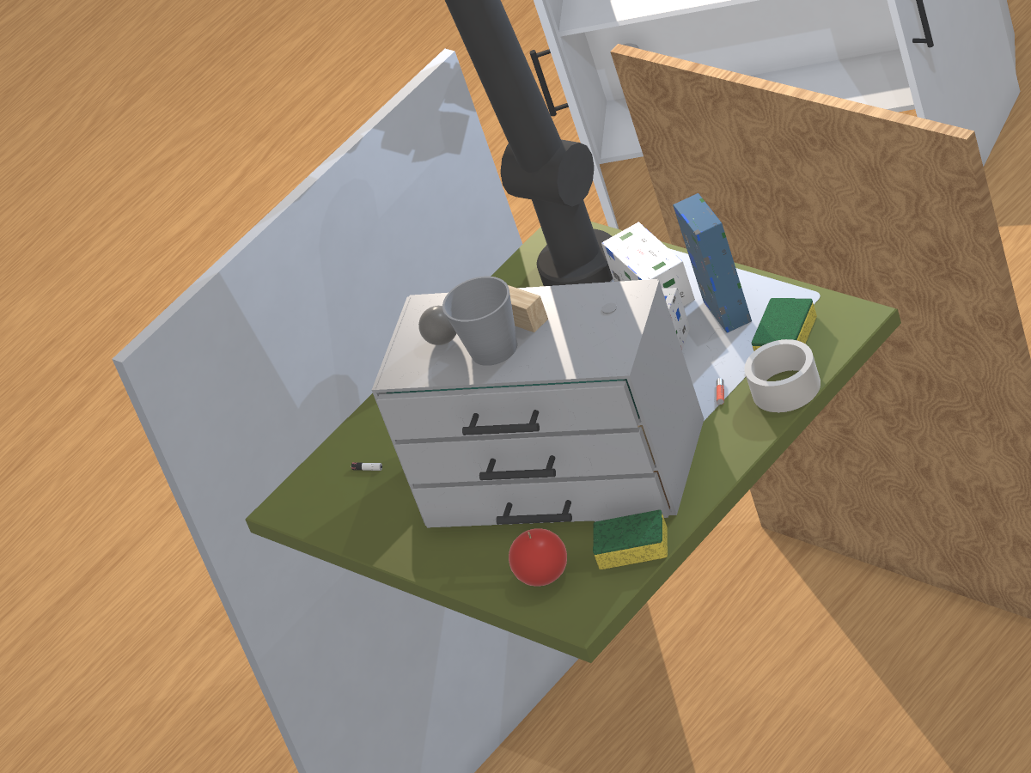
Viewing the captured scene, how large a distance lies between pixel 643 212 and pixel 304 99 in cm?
93.3

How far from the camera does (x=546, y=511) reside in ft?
16.167

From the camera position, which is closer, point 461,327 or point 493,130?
point 461,327

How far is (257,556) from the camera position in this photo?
210.45 inches

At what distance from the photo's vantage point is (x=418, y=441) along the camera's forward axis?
4901 millimetres

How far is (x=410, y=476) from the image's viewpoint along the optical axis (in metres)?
4.942

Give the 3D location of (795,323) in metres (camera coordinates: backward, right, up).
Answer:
(-5.075, 0.384, 0.087)

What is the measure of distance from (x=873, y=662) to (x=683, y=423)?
99.8cm

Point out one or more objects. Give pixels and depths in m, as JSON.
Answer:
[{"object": "box", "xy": [712, 263], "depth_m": 5.078}, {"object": "ball", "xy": [436, 326], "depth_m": 4.862}]

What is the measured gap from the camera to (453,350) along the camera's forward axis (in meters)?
4.882

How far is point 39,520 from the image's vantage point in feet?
21.825

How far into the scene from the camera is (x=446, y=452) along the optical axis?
16.060 ft

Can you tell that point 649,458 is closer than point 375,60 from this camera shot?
Yes

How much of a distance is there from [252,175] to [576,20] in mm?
832

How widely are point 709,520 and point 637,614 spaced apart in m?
1.166

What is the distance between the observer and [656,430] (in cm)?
483.2

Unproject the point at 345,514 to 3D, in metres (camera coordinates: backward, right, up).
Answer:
(-5.082, -0.233, -0.177)

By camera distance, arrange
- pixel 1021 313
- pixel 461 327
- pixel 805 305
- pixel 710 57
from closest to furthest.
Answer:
pixel 461 327, pixel 805 305, pixel 1021 313, pixel 710 57
